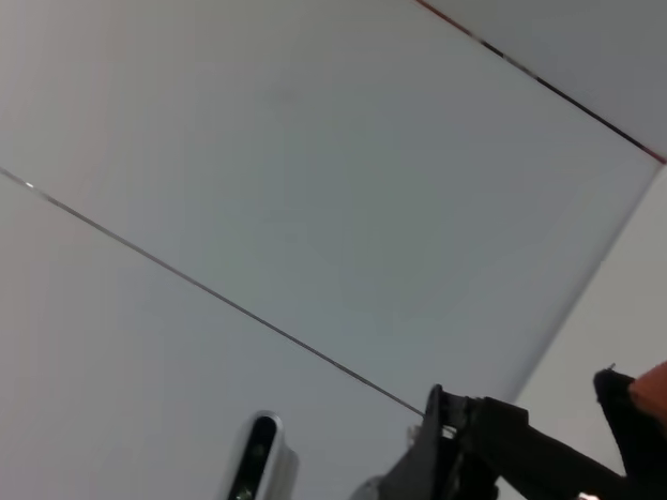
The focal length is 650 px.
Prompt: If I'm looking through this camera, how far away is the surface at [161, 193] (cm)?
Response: 74.2 centimetres

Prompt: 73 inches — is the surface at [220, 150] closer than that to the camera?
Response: Yes

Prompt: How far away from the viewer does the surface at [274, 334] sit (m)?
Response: 0.761 metres

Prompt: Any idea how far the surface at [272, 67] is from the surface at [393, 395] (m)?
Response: 0.411 metres

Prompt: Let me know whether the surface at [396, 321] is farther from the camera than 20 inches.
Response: Yes

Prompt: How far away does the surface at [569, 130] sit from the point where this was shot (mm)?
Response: 781 millimetres

